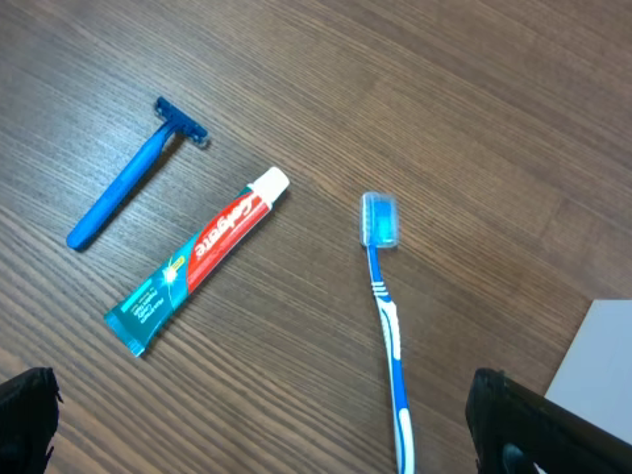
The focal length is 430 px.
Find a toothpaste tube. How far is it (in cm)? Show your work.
Location: (137, 317)
Edges: (120, 338), (283, 174)
Size in the image = √((283 − 120)² + (338 − 174)²) = 231 px
Actual size ≈ 14.4 cm
Depth = focal length × actual size / size in the image = 430 × 14.4 / 231 = 26.8 cm
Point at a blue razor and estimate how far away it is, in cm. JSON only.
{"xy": [178, 124], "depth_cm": 28.1}
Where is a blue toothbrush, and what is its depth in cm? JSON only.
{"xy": [379, 221], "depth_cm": 28.4}
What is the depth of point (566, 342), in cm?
29.5
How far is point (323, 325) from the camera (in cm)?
28.2
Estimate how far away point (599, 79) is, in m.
0.330
